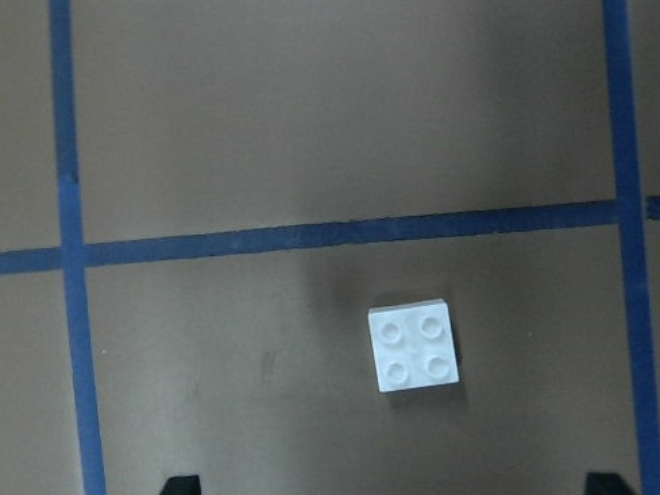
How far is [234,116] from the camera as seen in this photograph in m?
0.27

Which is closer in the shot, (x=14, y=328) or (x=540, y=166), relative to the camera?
(x=540, y=166)

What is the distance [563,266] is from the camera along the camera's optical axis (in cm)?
26.5

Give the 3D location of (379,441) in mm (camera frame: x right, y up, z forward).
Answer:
(22, -86, 274)

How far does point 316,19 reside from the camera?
0.27 meters

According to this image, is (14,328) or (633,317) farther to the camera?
(14,328)

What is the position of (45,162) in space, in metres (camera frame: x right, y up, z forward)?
(-0.126, 0.038, 0.281)

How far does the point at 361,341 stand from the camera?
10.77 inches

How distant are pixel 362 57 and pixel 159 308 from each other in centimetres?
14.1

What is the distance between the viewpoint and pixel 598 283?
26.4 centimetres

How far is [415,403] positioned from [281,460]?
0.212 feet

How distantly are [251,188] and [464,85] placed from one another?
0.333 feet

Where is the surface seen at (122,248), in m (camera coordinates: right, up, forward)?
(-0.092, -0.001, 0.280)

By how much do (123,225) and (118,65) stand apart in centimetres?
7.0

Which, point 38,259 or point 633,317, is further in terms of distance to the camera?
point 38,259

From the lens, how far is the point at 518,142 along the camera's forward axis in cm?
26.5

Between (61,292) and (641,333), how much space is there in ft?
0.83

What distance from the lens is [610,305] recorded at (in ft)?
0.86

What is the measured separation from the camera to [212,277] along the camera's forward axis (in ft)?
0.91

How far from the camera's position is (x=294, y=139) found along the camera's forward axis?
0.893ft

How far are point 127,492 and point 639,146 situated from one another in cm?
27.1
